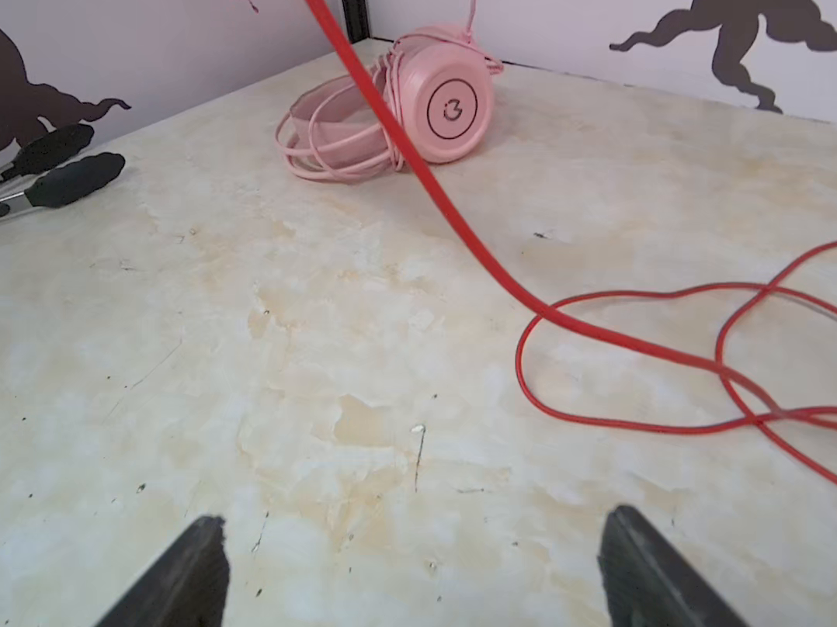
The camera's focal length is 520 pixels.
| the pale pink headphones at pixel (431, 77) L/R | right |
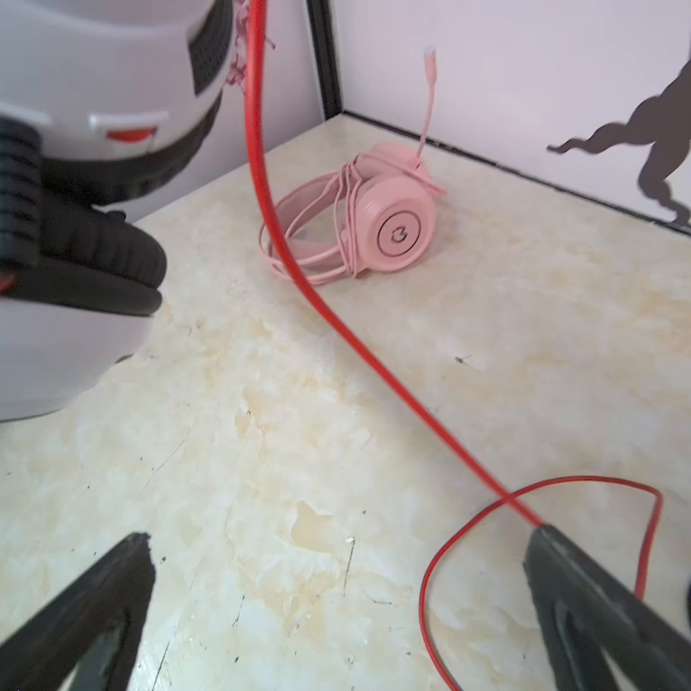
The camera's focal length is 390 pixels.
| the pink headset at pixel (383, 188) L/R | right |
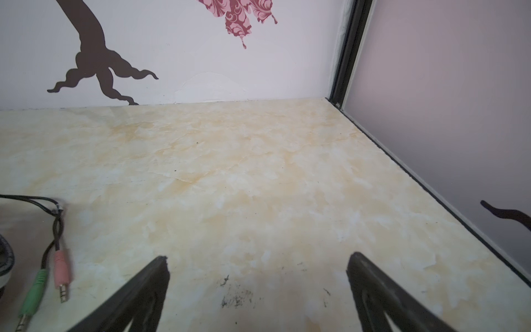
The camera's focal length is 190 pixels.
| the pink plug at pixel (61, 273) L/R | left |
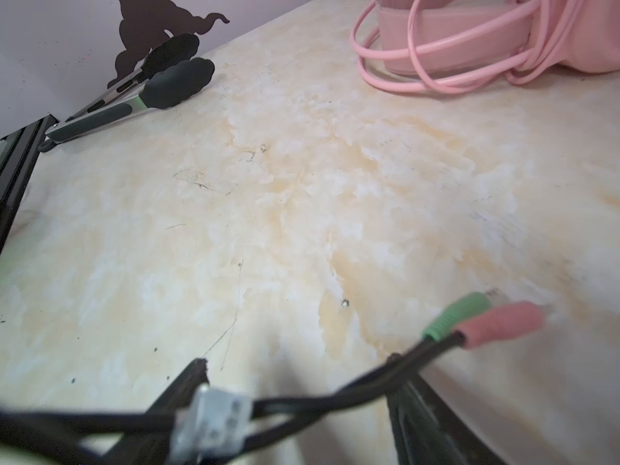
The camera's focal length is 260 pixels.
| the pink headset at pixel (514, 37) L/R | right |
